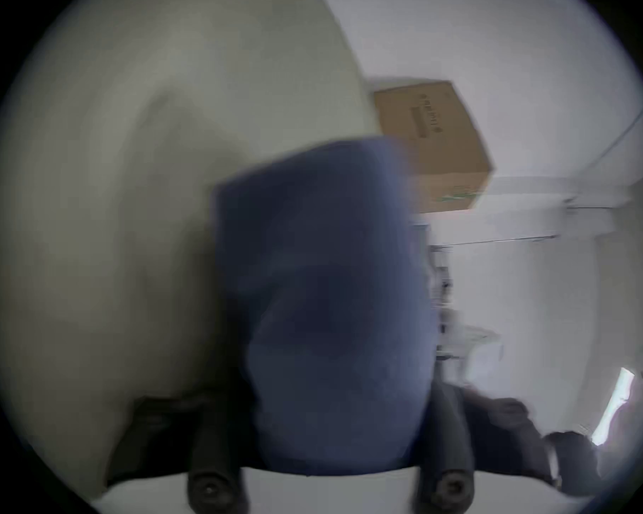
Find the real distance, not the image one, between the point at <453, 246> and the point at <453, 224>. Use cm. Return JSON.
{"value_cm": 38.0}
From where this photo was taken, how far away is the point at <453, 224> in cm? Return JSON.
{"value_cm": 270.1}
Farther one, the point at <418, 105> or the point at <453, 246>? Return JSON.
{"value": "point at <453, 246>"}
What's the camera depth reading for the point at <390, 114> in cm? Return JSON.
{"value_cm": 81.2}
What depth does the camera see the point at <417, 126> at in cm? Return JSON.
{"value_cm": 75.2}
